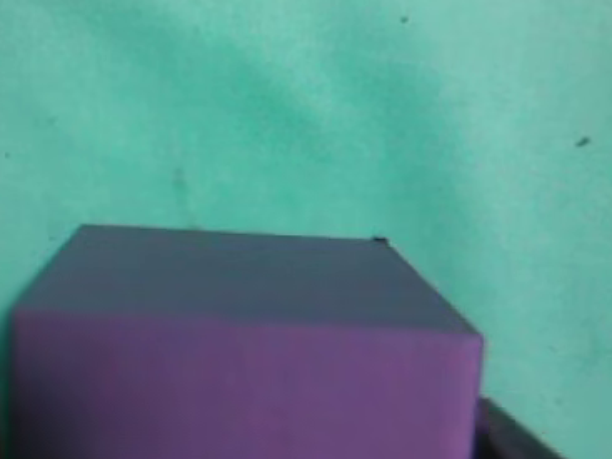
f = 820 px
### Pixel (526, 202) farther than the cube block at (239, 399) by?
roughly 5.6 cm

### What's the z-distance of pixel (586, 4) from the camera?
roughly 15.0 cm

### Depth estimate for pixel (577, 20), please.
roughly 15.1 cm

